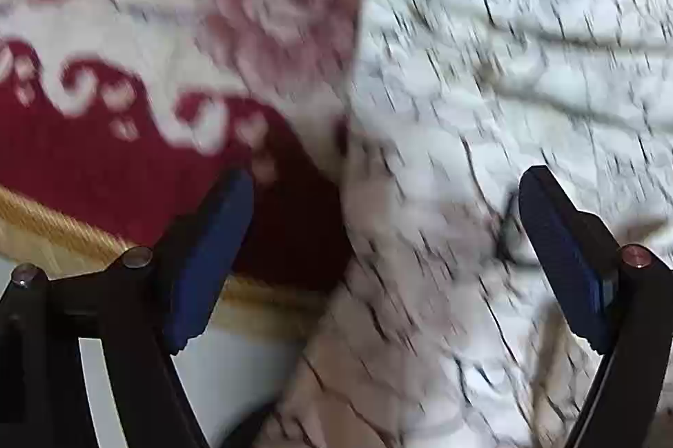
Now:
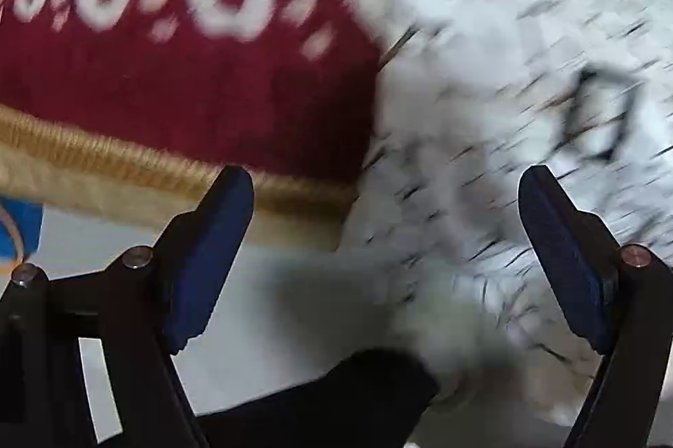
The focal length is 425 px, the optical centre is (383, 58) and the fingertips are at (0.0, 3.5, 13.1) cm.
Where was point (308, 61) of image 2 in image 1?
[260, 183]
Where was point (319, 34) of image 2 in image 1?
[269, 161]
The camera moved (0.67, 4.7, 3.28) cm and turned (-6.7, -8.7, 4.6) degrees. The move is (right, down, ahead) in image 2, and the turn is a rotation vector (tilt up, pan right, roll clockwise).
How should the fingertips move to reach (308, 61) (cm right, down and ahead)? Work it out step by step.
Match in image 1: (260, 183)
Lens distortion: too large to triangulate
Depth ≈ 21.4 cm
Right of the camera = (x − centre x) × depth / focal length = (308 − 383) × 21.4 / 425 = -3.8 cm
Down from the camera = (y − centre y) × depth / focal length = (61 − 58) × 21.4 / 425 = 0.2 cm
From the fingertips = (right, down, depth) − fingertips = (-3.8, 0.2, 21.4) − (0.0, 3.5, 13.1) = (-3.8, -3.3, 8.3) cm
Between the fingers? no
